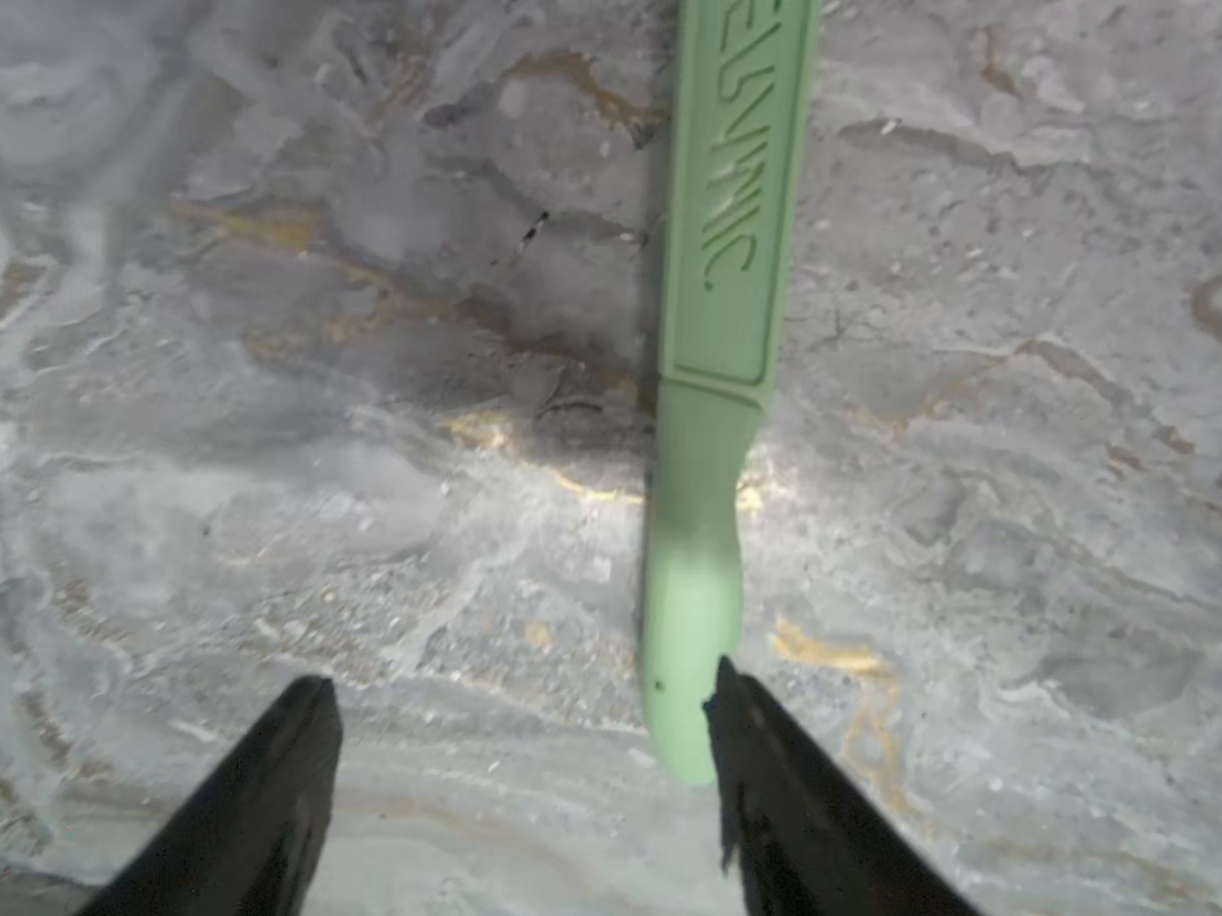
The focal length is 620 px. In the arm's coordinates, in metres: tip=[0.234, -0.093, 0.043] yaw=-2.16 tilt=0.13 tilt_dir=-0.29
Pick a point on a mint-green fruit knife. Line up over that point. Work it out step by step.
Mint-green fruit knife: at (725, 228)
Going straight down, the gripper lands at: (534, 559)
Offset right in the picture ≈ 0.031 m
Offset up in the picture ≈ 0.065 m
Picture right, in the arm's axes = (cos(yaw), sin(yaw)) = (cos(-2.16), sin(-2.16)) = (-0.556, -0.831)
Picture up, in the arm's axes = (-sin(yaw), cos(yaw)) = (0.831, -0.556)
Move = offset right × picture right + offset up × picture up = 0.031 × (-0.556, -0.831) + 0.065 × (0.831, -0.556) = (0.037, -0.062) m
New position = tip + move = (0.234, -0.093) + (0.037, -0.062) = (0.271, -0.155) m
Distance to move = √(0.037² + (-0.062)²) = 0.072 m
Lined up before moving (within 0.02 m)? 0.072 ≥ 0.02, so no
